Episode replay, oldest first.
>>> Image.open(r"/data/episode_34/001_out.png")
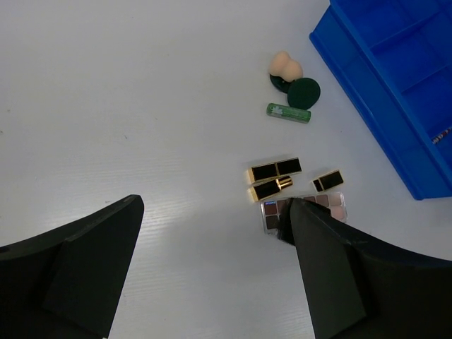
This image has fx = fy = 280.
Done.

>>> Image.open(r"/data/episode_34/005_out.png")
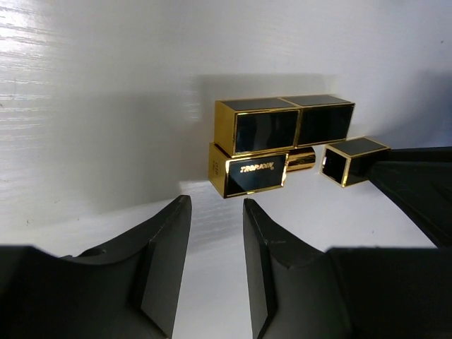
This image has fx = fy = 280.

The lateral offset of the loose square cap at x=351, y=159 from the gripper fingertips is 8 cm right.
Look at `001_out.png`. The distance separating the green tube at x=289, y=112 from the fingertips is 32 cm.
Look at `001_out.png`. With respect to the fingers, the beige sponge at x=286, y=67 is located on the right.
